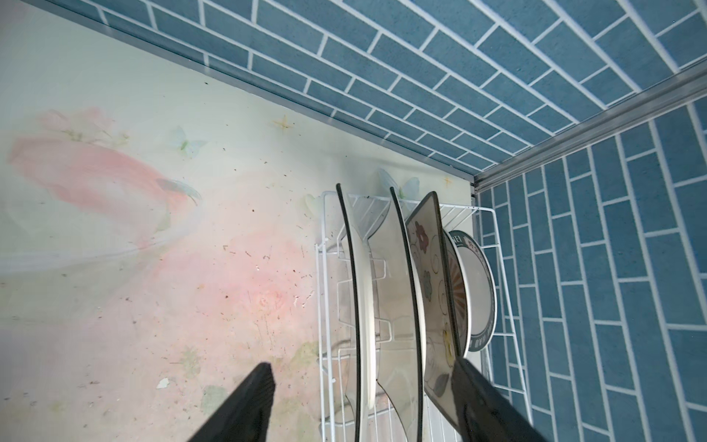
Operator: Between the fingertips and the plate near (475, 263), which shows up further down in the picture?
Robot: the fingertips
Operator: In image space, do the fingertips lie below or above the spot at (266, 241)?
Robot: below
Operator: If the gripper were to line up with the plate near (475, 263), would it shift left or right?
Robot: right
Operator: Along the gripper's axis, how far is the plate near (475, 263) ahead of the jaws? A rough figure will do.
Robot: 26 cm
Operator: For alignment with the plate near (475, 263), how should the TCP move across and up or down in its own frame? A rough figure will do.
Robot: right: 18 cm / down: 13 cm
